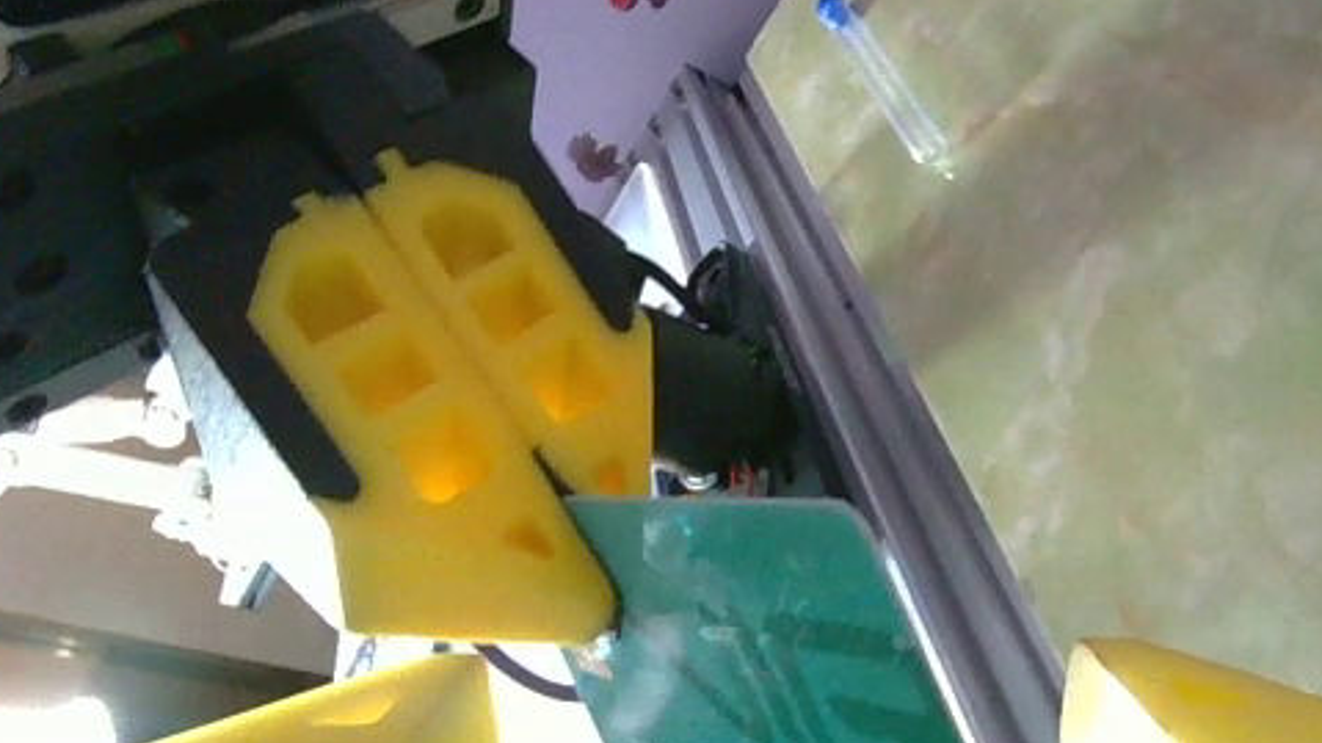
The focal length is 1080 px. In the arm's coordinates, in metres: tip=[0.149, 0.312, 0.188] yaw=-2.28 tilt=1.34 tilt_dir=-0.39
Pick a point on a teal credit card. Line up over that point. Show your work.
Teal credit card: at (763, 700)
Going straight down, the gripper lands at: (884, 724)
Error right in the image ≈ -0.020 m
Error up in the image ≈ 0.009 m
Image right, in the arm's axes = (cos(yaw), sin(yaw)) = (cos(-2.28), sin(-2.28)) = (-0.651, -0.759)
Image up, in the arm's axes = (-sin(yaw), cos(yaw)) = (0.759, -0.651)
Move = error right × image right + error up × image up = -0.020 × (-0.651, -0.759) + 0.009 × (0.759, -0.651) = (0.020, 0.009) m
Target = tip + move = (0.149, 0.312) + (0.020, 0.009) = (0.169, 0.321) m
Length of the move = √(0.020² + 0.009²) = 0.022 m
Lined up to begin with (within 0.02 m)? 0.022 ≥ 0.02, so no
